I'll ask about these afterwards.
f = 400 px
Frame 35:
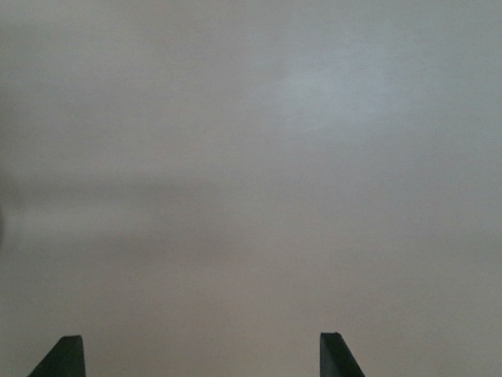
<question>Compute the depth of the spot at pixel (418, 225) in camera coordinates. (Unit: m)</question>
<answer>0.62 m</answer>
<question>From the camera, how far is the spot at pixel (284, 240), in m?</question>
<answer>0.62 m</answer>
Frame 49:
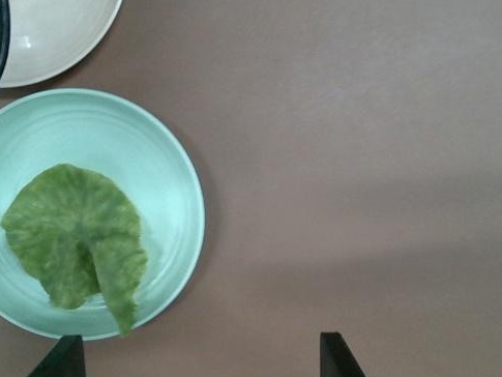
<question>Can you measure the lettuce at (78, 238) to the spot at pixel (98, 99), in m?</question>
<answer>0.11 m</answer>
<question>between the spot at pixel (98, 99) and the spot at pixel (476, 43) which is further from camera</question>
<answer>The spot at pixel (476, 43)</answer>
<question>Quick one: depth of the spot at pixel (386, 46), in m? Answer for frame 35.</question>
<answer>0.58 m</answer>
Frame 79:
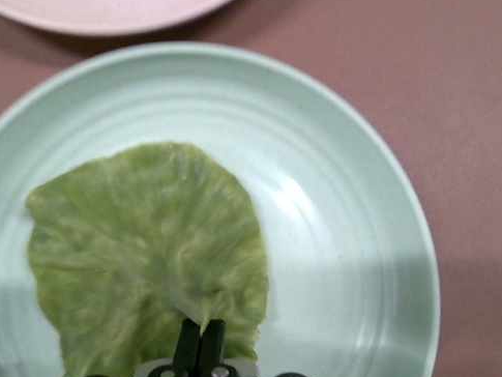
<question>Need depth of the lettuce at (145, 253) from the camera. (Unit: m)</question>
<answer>0.16 m</answer>
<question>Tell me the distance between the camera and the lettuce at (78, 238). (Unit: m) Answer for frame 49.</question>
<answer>0.31 m</answer>
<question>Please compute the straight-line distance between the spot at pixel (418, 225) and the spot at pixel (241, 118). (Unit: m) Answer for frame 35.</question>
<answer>0.31 m</answer>
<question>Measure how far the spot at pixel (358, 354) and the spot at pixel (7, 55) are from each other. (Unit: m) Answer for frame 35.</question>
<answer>0.71 m</answer>
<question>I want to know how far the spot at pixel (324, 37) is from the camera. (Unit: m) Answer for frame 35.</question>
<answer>0.57 m</answer>
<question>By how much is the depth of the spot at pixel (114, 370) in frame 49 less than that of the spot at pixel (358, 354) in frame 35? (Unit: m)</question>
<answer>0.32 m</answer>
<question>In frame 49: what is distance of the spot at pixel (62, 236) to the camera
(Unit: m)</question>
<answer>0.31 m</answer>
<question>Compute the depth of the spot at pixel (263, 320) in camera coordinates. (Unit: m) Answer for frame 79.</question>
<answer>0.16 m</answer>
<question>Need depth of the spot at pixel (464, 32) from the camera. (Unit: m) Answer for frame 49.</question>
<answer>0.34 m</answer>
